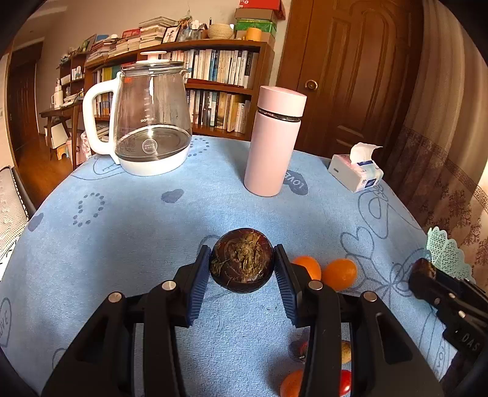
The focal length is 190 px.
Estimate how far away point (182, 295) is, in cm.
7.1
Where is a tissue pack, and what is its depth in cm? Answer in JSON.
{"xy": [354, 170], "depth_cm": 33.7}
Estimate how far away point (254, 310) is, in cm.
15.6
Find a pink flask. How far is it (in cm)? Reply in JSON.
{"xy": [280, 106], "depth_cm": 20.5}
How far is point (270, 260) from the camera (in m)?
0.108
